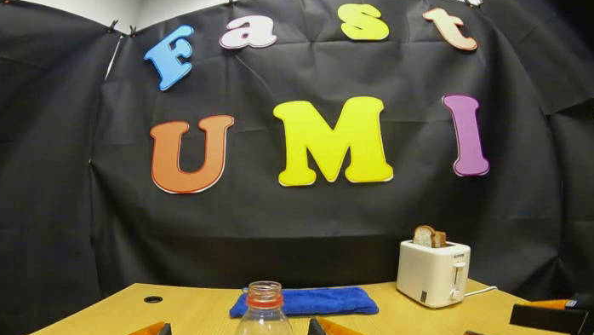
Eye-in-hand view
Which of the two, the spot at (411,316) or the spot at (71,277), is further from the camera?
The spot at (71,277).

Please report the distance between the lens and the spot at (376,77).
77.8 cm.

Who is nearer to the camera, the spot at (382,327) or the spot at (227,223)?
The spot at (382,327).

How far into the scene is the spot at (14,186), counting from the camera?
46.2 cm.

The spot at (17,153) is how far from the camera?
48.5 cm.

